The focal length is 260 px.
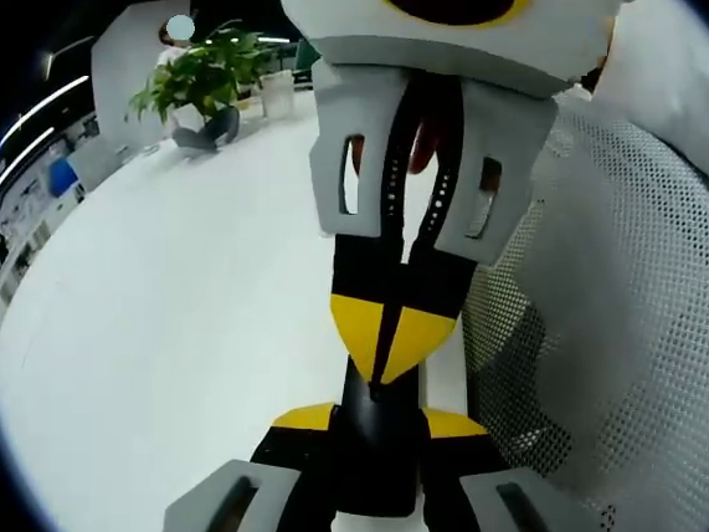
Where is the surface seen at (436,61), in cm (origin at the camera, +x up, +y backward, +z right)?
(6.0, -5.7, 2.2)

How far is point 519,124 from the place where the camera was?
64 mm

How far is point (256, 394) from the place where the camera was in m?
0.15

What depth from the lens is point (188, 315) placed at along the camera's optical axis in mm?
195

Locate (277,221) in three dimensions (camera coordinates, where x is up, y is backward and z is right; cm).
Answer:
(4.8, -27.7, -8.5)

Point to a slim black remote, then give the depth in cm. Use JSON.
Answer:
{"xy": [376, 464], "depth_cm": 9.2}

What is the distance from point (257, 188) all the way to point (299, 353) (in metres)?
0.26

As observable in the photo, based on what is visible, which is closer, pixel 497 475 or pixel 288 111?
pixel 497 475

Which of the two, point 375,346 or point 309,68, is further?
point 309,68

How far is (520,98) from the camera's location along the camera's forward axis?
0.06 meters

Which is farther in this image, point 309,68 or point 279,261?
point 309,68

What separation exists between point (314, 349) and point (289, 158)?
1.118 feet

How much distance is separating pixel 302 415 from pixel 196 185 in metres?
0.42

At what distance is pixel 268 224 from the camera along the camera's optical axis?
0.28 m

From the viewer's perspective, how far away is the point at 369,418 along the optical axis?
0.359 ft

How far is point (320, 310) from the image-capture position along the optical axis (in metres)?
0.19

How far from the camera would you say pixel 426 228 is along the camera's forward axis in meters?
0.10

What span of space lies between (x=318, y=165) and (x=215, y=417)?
6.45 inches

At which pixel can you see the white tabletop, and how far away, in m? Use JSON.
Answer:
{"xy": [170, 330], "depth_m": 0.184}
